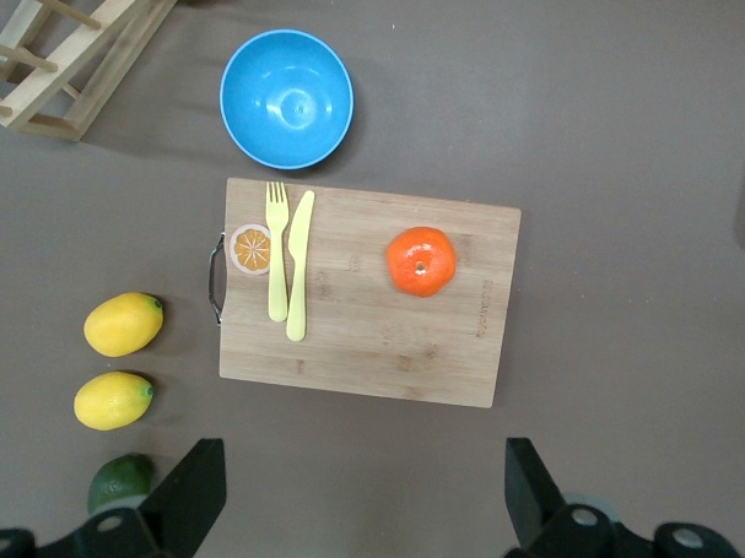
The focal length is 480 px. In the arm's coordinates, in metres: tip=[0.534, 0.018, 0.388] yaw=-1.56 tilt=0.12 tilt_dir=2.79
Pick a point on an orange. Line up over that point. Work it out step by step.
Orange: pixel (421, 256)
Spot straight below the gripper: (399, 265)
Offset right in the image ≈ 0.022 m
Offset up in the image ≈ 0.010 m
Image right, in the arm's axes = (cos(yaw), sin(yaw)) = (cos(-1.56), sin(-1.56)) = (0.011, -1.000)
Image up, in the arm's axes = (-sin(yaw), cos(yaw)) = (1.000, 0.011)
Move = offset right × image right + offset up × image up = 0.022 × (0.011, -1.000) + 0.010 × (1.000, 0.011) = (0.010, -0.022) m
New position = tip + move = (0.534, 0.018) + (0.010, -0.022) = (0.544, -0.004) m
Distance to move = √(0.010² + (-0.022)²) = 0.024 m
Lined up to begin with (within 0.02 m)? 0.024 ≥ 0.02, so no
